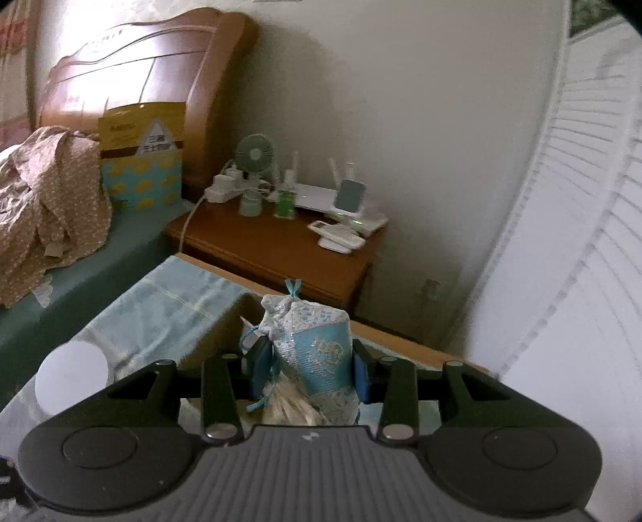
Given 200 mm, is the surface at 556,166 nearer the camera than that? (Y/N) N.
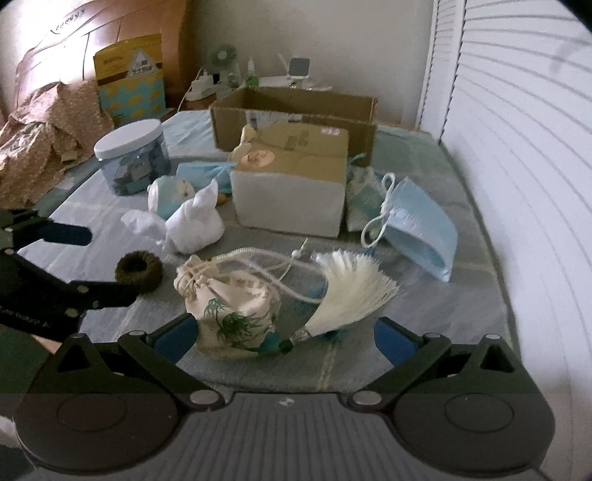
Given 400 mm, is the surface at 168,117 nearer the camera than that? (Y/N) N.
